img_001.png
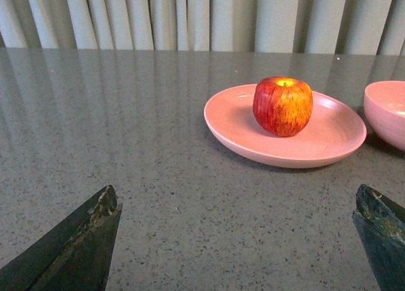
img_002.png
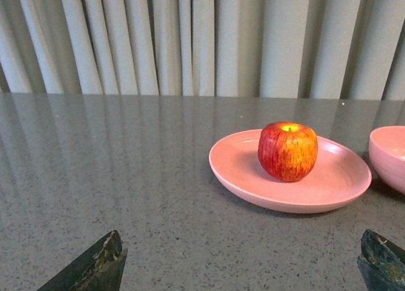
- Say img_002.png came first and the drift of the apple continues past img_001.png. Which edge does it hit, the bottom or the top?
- The top.
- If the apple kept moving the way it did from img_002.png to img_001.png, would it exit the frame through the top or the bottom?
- The top.
